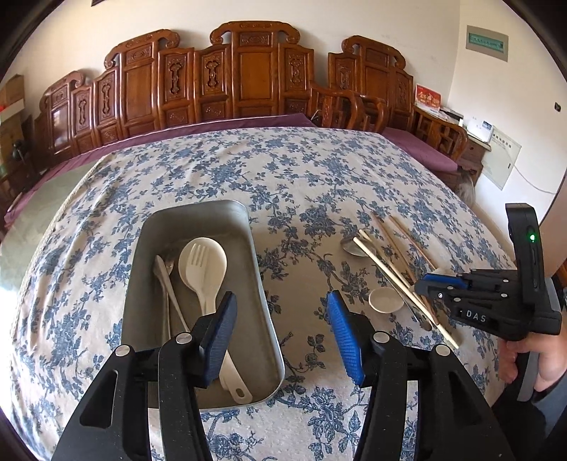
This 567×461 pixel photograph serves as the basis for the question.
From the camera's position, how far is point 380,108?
0.713m

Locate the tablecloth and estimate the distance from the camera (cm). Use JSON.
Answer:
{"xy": [284, 170], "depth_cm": 41.2}

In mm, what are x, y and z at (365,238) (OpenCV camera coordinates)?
(115, -5, 289)

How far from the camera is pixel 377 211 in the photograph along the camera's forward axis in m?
0.339

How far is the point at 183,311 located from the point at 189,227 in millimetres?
104

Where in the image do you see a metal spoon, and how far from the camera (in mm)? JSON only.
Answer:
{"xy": [166, 284], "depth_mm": 205}

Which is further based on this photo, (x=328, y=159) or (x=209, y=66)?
(x=209, y=66)

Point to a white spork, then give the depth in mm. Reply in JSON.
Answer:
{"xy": [202, 266], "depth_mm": 215}

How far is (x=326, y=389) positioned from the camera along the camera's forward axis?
15.6 cm

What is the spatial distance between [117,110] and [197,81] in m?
0.543

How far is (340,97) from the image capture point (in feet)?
2.568

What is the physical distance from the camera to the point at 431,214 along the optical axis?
1.150 ft

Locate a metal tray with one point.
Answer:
(258, 284)

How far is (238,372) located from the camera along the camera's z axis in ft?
0.541

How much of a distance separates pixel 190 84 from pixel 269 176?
3.463 ft

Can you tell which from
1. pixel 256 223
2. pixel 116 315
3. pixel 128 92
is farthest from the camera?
pixel 128 92

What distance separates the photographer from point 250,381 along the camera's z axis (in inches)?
6.29

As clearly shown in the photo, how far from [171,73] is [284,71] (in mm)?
661

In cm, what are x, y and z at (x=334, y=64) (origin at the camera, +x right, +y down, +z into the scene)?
(31.9, -110.3, 100.3)

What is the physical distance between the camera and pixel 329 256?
0.264 meters

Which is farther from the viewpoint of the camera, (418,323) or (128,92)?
(128,92)

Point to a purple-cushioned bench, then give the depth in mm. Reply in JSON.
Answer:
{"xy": [417, 149], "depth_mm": 907}
